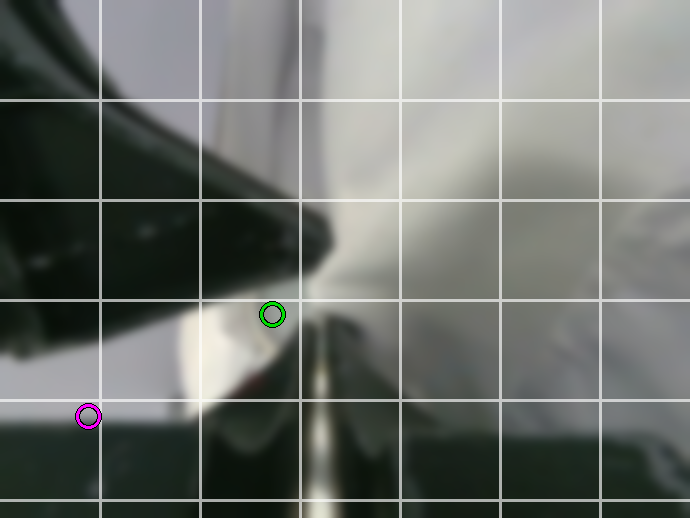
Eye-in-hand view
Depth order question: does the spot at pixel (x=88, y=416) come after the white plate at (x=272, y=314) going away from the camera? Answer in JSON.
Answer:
{"value": true}
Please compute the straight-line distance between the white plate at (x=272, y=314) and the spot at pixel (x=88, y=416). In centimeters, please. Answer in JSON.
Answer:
{"value_cm": 56.7}
